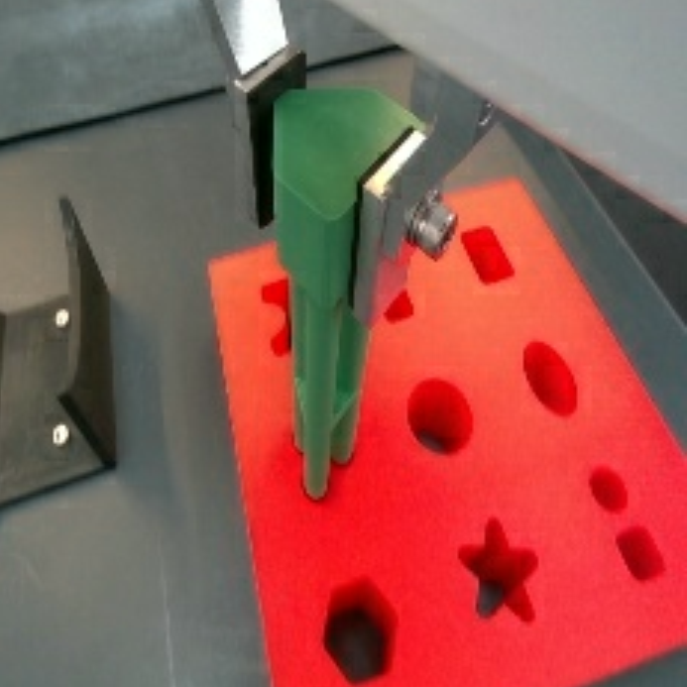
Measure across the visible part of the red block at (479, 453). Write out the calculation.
Actual size ≈ 22.8 cm
Edge pixels: (242, 489), (665, 425)
Size in pixels = √((665 − 242)² + (489 − 425)²) = 428 px
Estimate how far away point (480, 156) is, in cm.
42.1
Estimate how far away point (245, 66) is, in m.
0.12
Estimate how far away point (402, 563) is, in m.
0.22
